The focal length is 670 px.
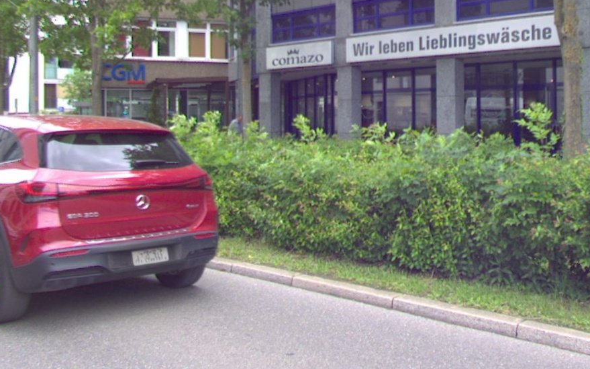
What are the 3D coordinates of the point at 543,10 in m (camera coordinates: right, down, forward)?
(5.98, -4.04, 15.29)

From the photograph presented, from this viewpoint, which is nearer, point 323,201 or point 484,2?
point 323,201

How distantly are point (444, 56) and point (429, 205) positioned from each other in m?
12.1

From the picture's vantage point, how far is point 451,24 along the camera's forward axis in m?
17.1

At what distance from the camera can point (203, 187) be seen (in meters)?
4.76

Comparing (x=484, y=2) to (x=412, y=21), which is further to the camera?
(x=412, y=21)

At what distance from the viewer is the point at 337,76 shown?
2394cm

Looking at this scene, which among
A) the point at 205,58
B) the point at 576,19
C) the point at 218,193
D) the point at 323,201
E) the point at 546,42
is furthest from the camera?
the point at 205,58

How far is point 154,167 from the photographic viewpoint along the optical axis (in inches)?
192

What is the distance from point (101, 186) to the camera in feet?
14.5

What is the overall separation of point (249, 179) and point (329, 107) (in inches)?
763

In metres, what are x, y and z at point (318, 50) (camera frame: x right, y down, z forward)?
(0.74, -4.04, 20.58)

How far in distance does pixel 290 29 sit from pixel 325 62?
231cm

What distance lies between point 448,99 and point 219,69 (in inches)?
725

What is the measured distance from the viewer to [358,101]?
66.3 feet

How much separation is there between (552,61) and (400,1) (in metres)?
4.61

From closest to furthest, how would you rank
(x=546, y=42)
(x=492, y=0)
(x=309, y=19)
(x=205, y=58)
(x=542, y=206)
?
(x=542, y=206) → (x=546, y=42) → (x=492, y=0) → (x=309, y=19) → (x=205, y=58)

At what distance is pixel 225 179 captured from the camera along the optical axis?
4.91 m

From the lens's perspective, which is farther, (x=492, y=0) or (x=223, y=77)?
(x=223, y=77)

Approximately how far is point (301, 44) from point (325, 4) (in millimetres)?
1507

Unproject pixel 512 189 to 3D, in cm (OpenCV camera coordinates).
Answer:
(178, 5, 533)

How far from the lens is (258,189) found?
5180mm

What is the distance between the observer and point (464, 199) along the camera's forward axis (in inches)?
230
